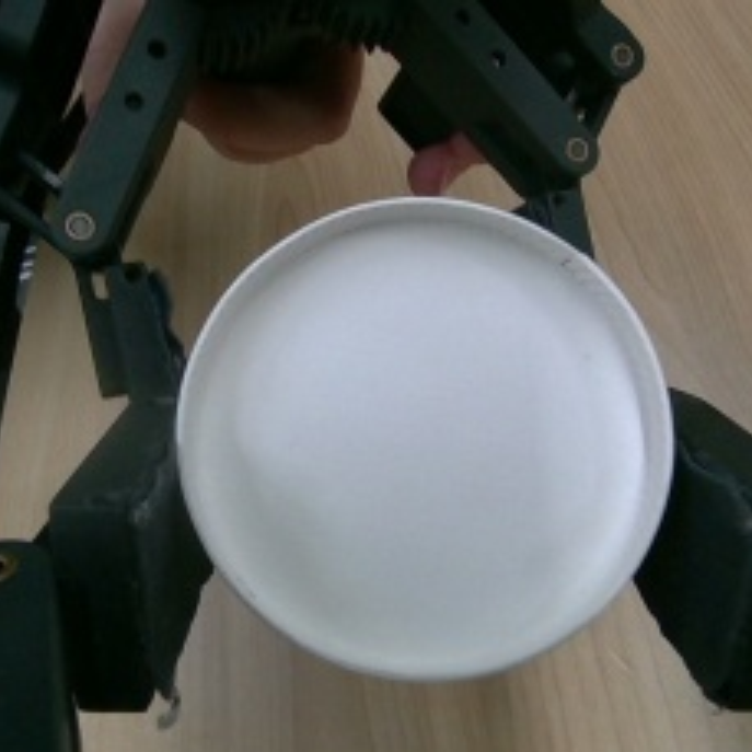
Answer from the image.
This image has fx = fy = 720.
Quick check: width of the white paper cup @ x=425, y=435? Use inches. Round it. Just about 2 inches.
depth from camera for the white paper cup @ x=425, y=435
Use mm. Roughly 80 millimeters.
